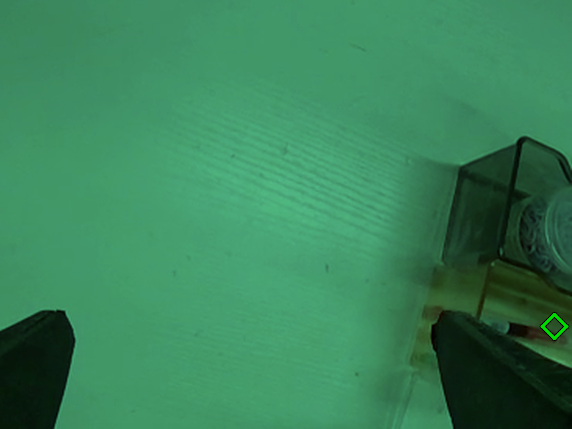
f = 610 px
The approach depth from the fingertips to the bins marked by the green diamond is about 161 millimeters.
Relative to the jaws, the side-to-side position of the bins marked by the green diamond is 212 millimeters right.
